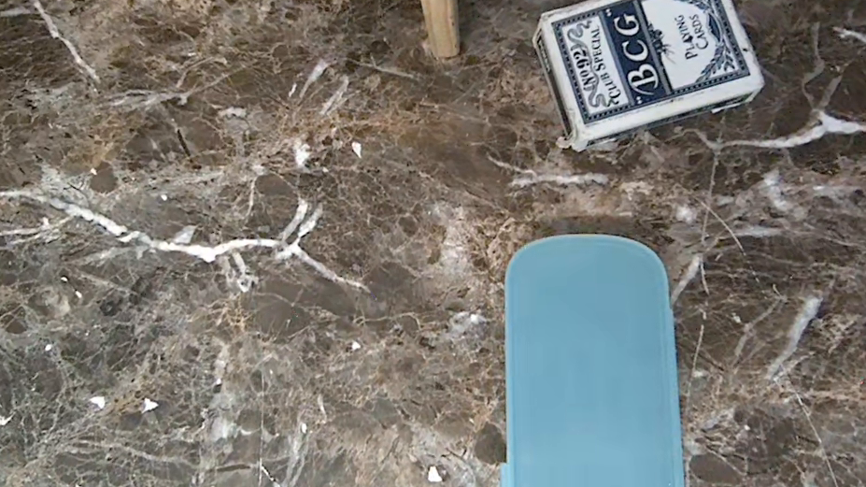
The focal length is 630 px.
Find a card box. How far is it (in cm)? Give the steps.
Location: (646, 50)
Edge pixels: (552, 85), (739, 26)
Size in the image = sqrt((739 - 552)^2 + (85 - 26)^2) = 196 px
Physical size: about 9.3 cm
Depth = focal length * physical size / size in the image = 630 * 9.3 / 196 = 29.9 cm
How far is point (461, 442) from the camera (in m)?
0.299
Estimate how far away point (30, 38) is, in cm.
37.8
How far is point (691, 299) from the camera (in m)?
0.299
